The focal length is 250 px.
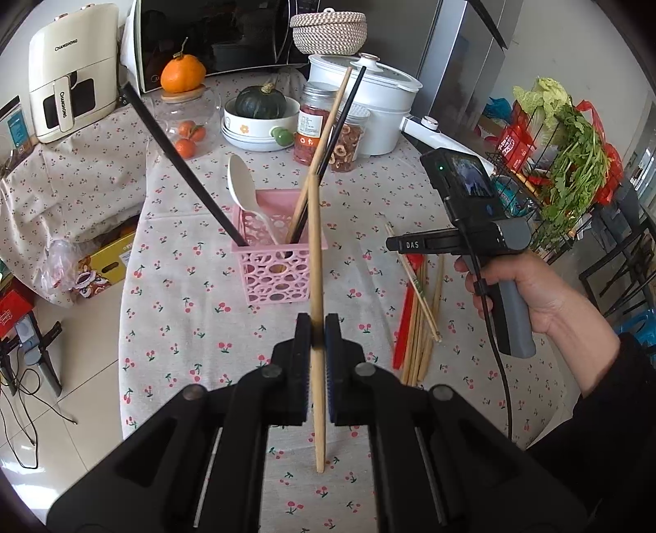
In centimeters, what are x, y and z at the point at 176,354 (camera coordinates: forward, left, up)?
(21.4, 14.3, -9.8)

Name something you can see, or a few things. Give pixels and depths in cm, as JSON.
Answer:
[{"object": "squash", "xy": [259, 114], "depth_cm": 39.1}, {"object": "white spoon", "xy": [241, 189], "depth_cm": 20.5}, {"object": "bare wooden chopstick", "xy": [315, 245], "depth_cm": 13.9}, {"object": "pink holed basket", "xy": [275, 269], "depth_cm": 22.4}]

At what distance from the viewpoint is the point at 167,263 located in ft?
0.90

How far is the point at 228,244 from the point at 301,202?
12.6 centimetres

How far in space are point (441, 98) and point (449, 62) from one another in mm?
125

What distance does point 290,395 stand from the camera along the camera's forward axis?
0.07 m

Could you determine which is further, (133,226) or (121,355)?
(133,226)

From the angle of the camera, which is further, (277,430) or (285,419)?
(277,430)

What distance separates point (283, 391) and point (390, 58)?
80.9 centimetres

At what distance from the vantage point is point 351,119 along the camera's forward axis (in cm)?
35.2

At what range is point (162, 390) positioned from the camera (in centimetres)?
18.8

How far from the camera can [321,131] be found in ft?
1.26

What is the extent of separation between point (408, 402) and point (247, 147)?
1.500ft

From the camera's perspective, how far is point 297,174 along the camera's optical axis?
414 mm

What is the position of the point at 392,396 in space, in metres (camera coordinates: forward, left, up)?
(0.062, -0.022, -0.040)

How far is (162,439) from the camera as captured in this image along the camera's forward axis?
44mm

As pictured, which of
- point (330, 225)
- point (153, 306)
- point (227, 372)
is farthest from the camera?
point (330, 225)

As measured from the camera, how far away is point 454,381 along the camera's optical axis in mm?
235
